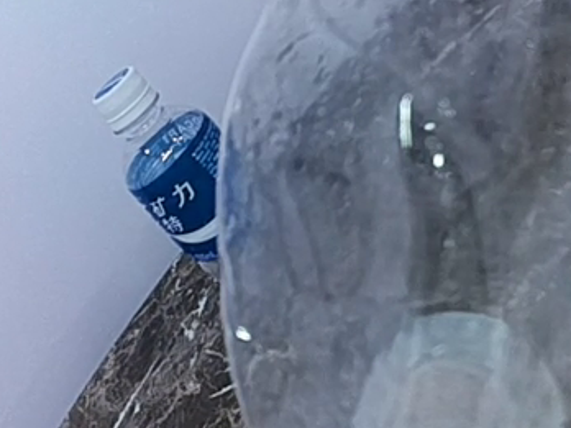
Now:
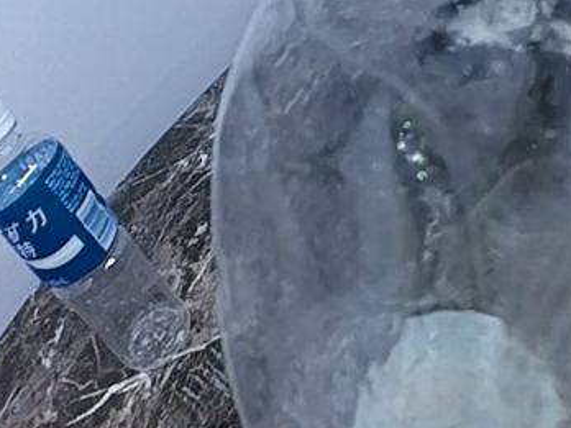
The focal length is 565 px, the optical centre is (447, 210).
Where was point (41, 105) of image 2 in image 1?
[178, 78]
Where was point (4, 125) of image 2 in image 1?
[145, 99]
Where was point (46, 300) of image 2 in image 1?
[188, 271]
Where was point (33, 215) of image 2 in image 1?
[180, 189]
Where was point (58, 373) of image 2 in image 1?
[201, 344]
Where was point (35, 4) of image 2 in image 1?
out of view
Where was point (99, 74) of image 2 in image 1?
[235, 45]
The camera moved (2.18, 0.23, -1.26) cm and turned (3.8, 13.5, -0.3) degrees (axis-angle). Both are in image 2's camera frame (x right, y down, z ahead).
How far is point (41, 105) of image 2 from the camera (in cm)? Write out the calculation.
Match in image 1: (178, 78)
Lens distortion: too large to triangulate
Depth by eye ~ 46.1 cm
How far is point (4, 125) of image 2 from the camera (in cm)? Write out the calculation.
Match in image 1: (145, 99)
Lens distortion: too large to triangulate
Depth by eye ~ 23.3 cm
